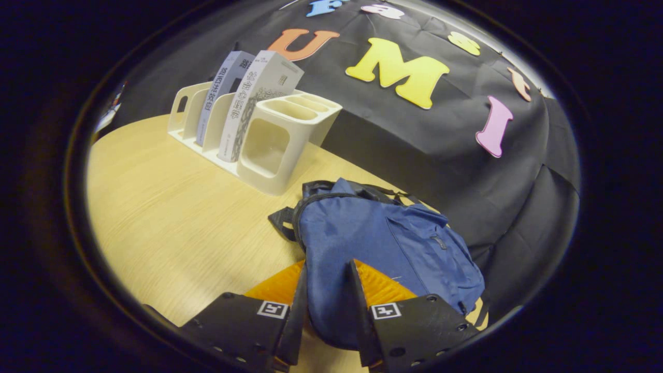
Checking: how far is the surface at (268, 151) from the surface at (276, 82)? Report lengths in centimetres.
17.8cm

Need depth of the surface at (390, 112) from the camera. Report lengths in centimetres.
51.3cm

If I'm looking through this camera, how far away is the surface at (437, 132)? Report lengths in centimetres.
48.3cm

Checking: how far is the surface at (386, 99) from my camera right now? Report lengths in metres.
0.497m

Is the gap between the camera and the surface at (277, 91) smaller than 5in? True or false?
False

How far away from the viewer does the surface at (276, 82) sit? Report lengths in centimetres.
25.4cm

